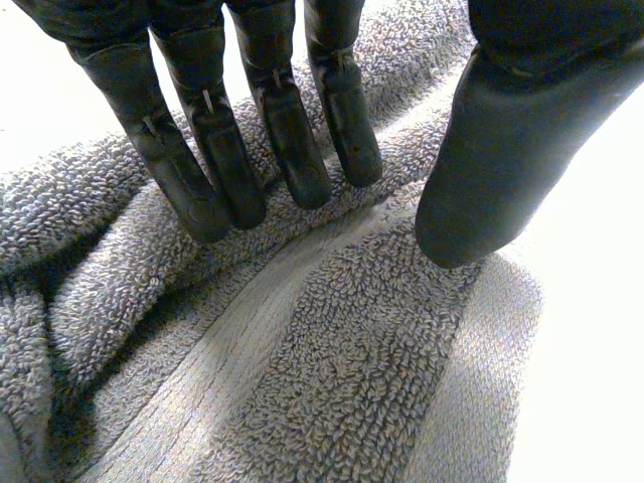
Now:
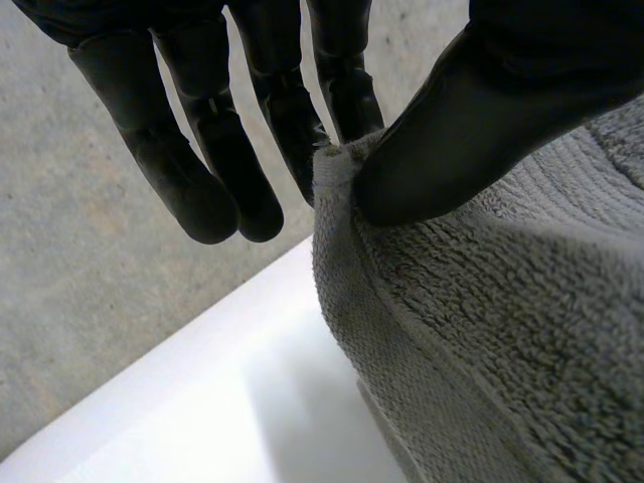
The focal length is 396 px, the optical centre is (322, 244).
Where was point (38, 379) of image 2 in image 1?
out of view
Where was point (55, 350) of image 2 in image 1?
out of view
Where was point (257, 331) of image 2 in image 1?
out of view
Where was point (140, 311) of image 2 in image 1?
out of view
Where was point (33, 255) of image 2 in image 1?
out of view
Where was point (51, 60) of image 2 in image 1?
out of view
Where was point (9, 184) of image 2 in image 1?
out of view
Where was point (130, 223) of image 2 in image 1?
out of view
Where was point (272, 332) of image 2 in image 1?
out of view
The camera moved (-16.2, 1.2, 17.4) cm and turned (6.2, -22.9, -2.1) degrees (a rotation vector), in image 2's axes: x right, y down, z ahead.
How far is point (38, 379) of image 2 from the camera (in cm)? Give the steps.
In image 1: out of view, so can't triangulate
Depth by eye ≈ 43.0 cm
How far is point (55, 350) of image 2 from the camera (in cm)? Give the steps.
In image 1: out of view, so can't triangulate
Depth by eye ≈ 43.2 cm
